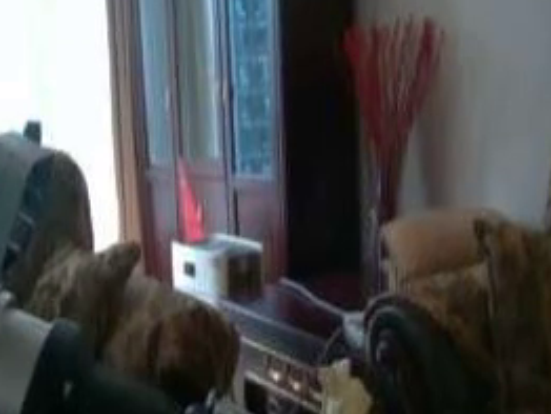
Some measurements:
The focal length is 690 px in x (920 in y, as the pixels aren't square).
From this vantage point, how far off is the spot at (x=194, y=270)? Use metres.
I'd say 2.76 m.

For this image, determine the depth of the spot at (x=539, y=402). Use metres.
The spot at (x=539, y=402) sits about 1.53 m away.

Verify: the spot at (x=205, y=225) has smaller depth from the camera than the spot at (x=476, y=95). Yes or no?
No.

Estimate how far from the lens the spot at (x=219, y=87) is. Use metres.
I'd say 3.20 m.

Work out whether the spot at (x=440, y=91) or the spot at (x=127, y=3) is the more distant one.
The farther one is the spot at (x=127, y=3).

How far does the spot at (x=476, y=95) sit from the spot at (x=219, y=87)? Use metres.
Straight line: 1.20 m.

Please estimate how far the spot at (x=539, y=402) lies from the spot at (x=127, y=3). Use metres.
~3.17 m

